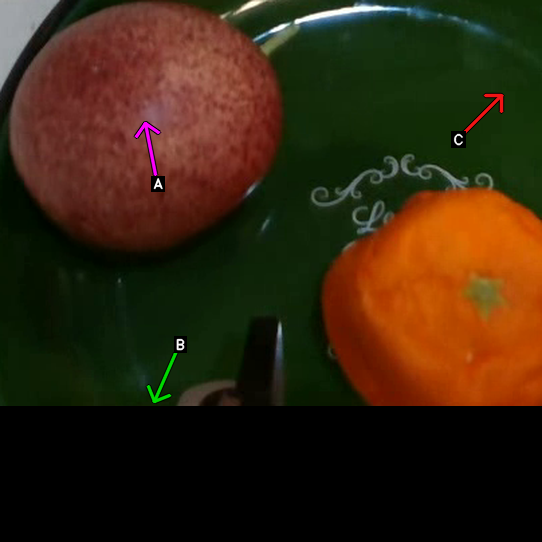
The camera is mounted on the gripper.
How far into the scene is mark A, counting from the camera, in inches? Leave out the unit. 7.2
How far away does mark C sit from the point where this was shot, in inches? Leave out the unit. 9.7
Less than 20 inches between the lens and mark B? Yes
